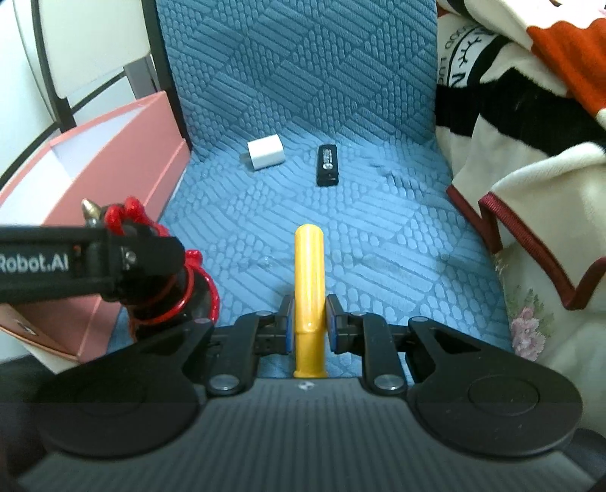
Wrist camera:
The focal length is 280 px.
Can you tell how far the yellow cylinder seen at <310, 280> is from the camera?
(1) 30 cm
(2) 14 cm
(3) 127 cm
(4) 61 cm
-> (2) 14 cm
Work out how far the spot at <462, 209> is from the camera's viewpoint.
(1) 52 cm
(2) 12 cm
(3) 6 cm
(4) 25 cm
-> (4) 25 cm
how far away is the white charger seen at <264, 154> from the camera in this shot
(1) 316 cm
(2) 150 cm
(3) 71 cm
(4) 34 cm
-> (4) 34 cm
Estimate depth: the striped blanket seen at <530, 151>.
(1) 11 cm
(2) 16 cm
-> (2) 16 cm
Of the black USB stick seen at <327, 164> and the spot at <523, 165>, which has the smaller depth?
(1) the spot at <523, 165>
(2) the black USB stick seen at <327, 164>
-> (1) the spot at <523, 165>
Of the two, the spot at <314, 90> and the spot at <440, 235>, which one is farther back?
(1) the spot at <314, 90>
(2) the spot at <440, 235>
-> (1) the spot at <314, 90>
